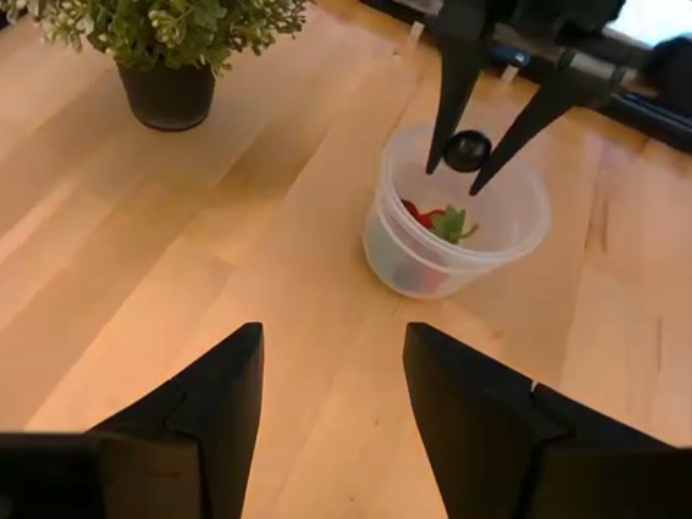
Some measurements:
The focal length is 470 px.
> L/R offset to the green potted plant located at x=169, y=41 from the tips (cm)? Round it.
7 cm left
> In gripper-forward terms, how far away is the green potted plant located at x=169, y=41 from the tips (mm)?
160 mm
